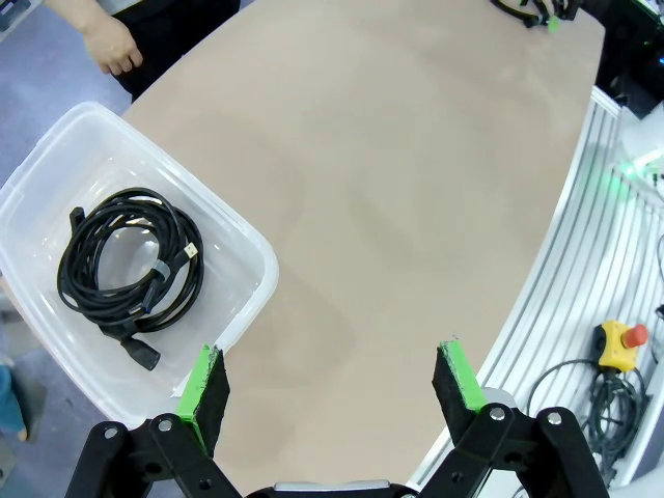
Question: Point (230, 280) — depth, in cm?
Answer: 40.9 centimeters

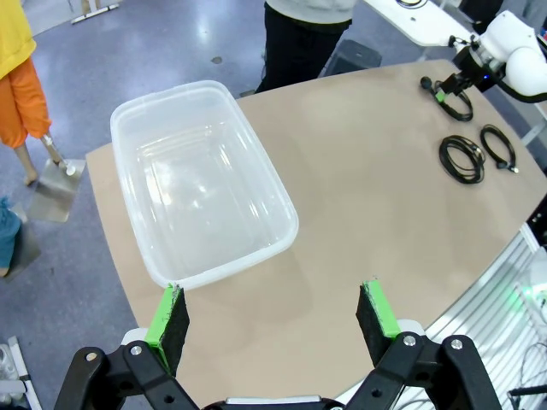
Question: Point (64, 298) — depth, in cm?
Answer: 118.1 centimeters

